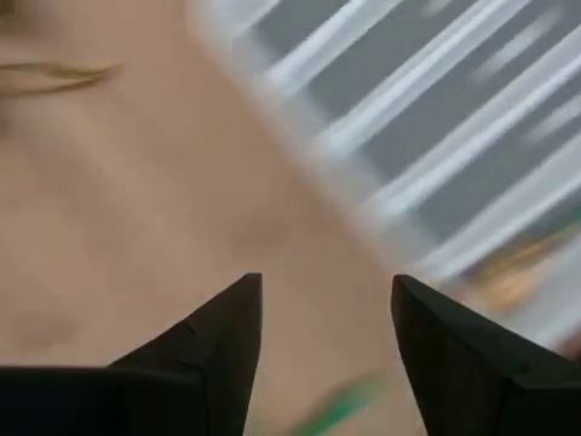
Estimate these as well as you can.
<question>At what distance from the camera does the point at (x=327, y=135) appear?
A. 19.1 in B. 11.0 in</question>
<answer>B.</answer>
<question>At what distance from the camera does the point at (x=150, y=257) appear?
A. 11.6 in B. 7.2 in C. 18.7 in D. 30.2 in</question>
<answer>A.</answer>
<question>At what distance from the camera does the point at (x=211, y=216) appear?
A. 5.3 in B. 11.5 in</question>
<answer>B.</answer>
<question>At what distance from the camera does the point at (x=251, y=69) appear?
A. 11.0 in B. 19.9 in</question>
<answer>A.</answer>
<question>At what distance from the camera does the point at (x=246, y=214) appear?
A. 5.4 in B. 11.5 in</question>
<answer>B.</answer>
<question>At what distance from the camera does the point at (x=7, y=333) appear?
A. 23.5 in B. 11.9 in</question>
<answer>B.</answer>
